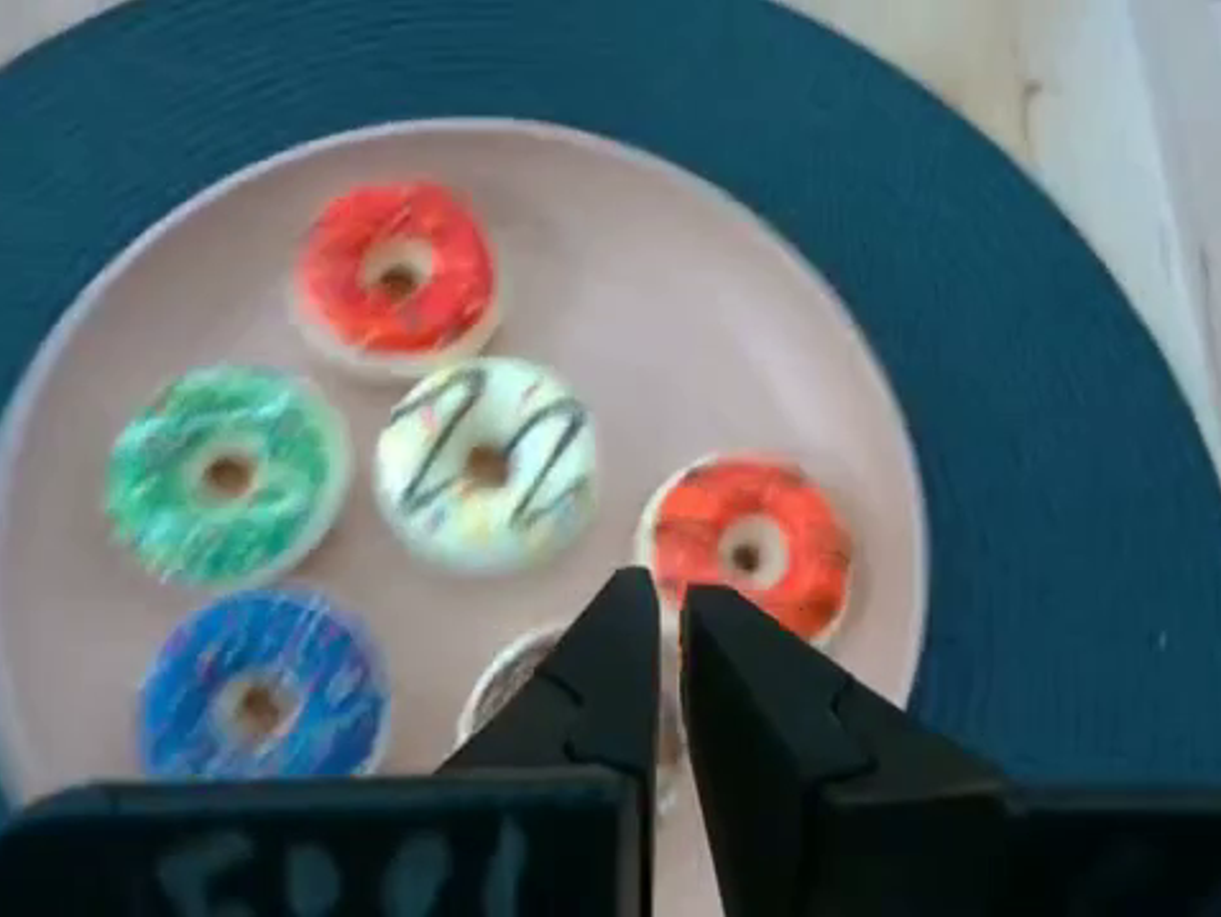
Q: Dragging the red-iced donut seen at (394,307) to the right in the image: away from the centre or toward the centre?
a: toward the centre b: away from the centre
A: a
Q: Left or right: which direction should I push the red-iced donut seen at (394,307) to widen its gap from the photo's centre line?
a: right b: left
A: b
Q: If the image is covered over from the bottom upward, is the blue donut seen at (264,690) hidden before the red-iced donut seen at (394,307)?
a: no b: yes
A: b
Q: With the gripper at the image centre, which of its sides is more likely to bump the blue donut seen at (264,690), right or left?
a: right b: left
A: b
